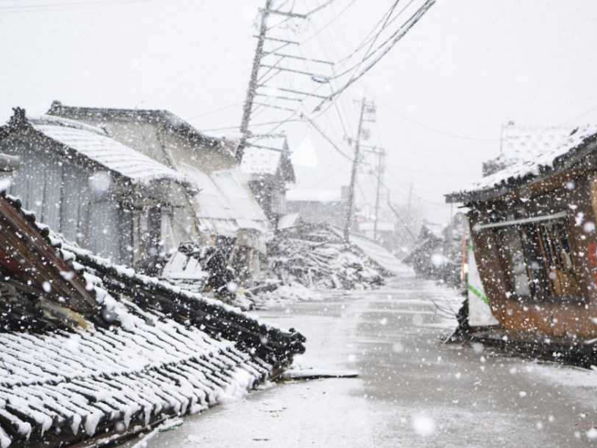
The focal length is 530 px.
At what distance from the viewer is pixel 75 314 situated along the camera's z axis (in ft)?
18.6

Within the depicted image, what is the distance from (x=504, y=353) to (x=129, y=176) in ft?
32.6

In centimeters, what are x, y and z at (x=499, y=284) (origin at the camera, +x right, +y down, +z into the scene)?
(425, 128, 1122)

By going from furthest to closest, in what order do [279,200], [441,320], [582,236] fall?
[279,200] > [441,320] > [582,236]

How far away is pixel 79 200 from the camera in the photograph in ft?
48.4

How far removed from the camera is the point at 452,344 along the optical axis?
11.7 m

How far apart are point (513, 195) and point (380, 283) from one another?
94.1 feet

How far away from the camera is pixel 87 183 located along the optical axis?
576 inches

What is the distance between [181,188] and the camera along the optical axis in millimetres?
18415

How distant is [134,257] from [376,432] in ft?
38.1

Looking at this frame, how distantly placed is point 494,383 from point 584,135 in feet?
14.2

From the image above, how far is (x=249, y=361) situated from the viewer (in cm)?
739

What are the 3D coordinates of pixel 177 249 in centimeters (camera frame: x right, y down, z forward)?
(-392, 82, 1718)

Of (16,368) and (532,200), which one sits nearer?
(16,368)

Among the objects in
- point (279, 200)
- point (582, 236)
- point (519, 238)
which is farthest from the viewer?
point (279, 200)

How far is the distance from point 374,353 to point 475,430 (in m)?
5.15

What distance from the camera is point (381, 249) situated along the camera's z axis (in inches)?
2236

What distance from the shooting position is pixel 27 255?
15.9 ft

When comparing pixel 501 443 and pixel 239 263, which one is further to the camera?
pixel 239 263

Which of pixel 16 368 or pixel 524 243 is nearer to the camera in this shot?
pixel 16 368

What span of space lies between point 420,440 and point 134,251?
470 inches

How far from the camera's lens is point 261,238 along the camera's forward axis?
2718 centimetres

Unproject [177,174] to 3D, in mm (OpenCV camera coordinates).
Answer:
(-3729, -1521, 16352)
